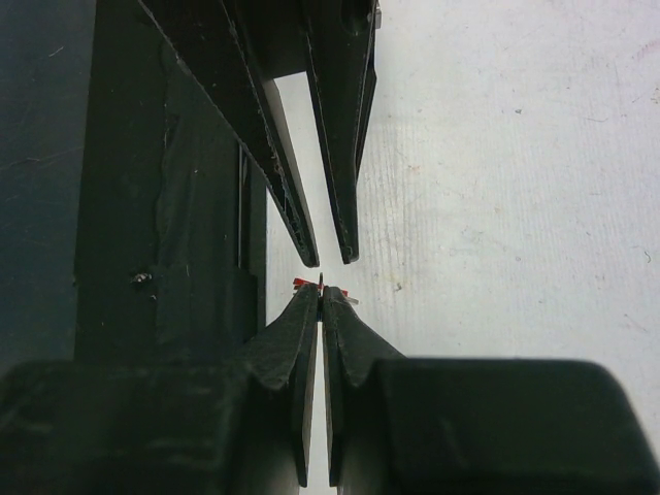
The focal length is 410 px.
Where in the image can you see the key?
[301, 282]

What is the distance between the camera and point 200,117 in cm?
35.3

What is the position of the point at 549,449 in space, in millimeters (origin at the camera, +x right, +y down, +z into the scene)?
(16, 15, 29)

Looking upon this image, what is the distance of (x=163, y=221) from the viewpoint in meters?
0.335

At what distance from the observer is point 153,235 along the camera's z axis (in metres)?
0.333

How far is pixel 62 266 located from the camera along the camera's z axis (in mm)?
328

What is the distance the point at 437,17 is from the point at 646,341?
329mm

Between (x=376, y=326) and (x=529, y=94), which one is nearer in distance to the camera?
(x=376, y=326)

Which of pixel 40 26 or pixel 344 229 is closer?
pixel 344 229

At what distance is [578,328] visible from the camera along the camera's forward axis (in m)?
0.320

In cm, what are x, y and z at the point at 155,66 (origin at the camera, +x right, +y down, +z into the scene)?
(-15.4, -16.1, 36.0)

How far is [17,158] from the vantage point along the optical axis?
13.59 inches

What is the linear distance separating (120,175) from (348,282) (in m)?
0.212

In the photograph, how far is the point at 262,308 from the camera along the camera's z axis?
32.5 cm

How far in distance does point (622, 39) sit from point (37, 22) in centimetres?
53.6

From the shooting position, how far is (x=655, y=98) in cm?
35.7

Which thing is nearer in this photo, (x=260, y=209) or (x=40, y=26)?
(x=260, y=209)

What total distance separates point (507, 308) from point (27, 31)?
487 millimetres
